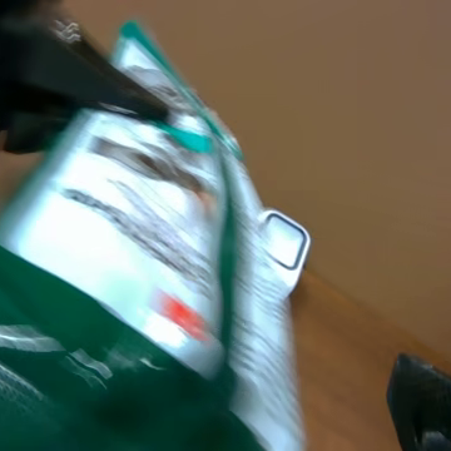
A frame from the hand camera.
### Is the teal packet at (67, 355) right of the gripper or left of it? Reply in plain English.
To grasp the teal packet at (67, 355), the jaws have to slide left.

